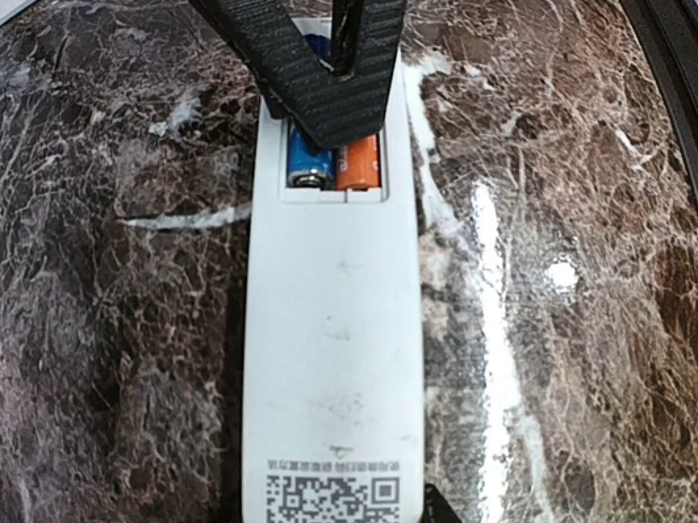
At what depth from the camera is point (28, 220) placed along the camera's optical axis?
0.114 meters

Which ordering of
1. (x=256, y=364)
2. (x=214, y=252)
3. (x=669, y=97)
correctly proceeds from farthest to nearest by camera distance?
(x=669, y=97) → (x=214, y=252) → (x=256, y=364)

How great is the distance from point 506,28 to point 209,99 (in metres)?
0.105

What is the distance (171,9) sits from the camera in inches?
5.49

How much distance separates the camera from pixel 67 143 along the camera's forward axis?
122mm

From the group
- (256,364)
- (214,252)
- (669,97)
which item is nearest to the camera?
(256,364)

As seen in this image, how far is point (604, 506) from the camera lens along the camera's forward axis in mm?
95

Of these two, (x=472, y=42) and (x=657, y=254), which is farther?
(x=472, y=42)

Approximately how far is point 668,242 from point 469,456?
9.0 cm

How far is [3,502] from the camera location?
89mm

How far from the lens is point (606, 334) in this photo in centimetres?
10.9

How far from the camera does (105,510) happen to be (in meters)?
0.091

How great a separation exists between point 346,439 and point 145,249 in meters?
0.073

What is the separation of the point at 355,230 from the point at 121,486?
0.282ft

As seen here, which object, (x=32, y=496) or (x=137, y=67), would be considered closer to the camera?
(x=32, y=496)

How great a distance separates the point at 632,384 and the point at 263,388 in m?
0.098

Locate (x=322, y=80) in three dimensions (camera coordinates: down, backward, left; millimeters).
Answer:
(-35, -83, 5)

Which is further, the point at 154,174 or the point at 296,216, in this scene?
the point at 154,174

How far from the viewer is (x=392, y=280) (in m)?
0.090

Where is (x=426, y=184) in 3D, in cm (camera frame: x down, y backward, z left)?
(-2.1, -12.0, -2.1)

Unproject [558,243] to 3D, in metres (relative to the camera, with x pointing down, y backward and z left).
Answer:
(-0.005, -0.116, -0.058)

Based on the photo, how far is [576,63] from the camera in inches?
5.37

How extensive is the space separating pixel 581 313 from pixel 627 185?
47mm
